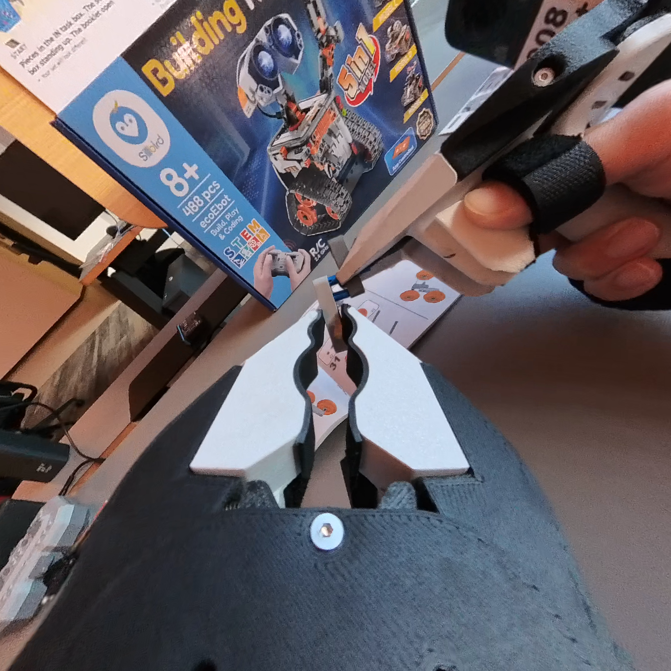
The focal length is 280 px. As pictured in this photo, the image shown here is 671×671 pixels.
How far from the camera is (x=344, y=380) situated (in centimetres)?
22.6

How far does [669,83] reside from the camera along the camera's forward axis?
86 millimetres

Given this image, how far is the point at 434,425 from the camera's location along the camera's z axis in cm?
7.4

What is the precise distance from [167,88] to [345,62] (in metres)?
0.165

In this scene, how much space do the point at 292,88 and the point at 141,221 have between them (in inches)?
7.99

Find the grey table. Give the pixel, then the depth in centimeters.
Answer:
(563,417), 14.3 centimeters

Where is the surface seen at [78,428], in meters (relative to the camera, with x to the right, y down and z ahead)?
(-0.426, 0.155, 0.467)

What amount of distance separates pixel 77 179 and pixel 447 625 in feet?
1.346

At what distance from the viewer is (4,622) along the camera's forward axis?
0.834 ft

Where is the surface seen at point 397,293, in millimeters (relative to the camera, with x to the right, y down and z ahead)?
(54, -37, 246)

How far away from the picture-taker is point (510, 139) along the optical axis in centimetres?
10.4

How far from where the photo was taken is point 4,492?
2.023 metres

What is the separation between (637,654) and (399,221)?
0.179m

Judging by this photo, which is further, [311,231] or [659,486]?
[311,231]

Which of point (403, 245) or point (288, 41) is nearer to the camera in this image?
point (403, 245)

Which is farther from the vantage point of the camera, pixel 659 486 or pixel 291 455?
pixel 659 486

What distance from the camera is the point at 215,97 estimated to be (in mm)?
225

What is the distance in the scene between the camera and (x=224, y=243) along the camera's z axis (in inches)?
10.76

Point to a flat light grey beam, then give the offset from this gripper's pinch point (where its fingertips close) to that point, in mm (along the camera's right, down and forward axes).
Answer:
(327, 305), offset (-3, -1, -13)

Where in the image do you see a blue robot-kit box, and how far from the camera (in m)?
(254, 127), 0.248 m
